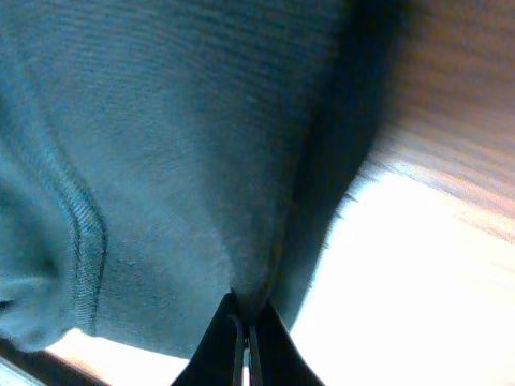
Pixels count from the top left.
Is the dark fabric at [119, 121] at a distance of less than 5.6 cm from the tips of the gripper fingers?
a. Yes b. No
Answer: b
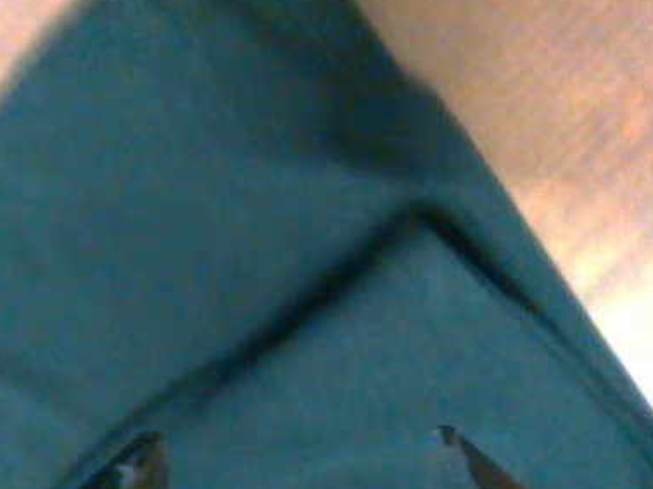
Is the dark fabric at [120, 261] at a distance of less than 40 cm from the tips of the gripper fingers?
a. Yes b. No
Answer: a
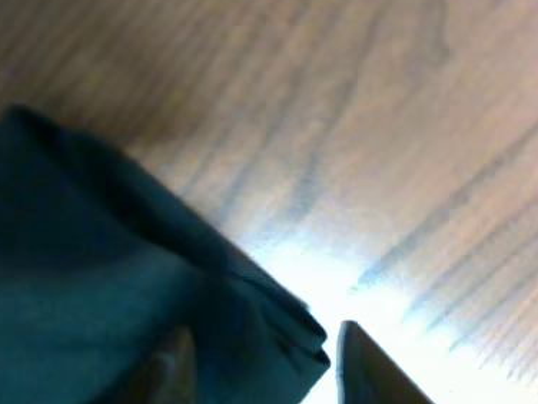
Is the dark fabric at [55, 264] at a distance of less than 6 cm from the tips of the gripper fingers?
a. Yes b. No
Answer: b
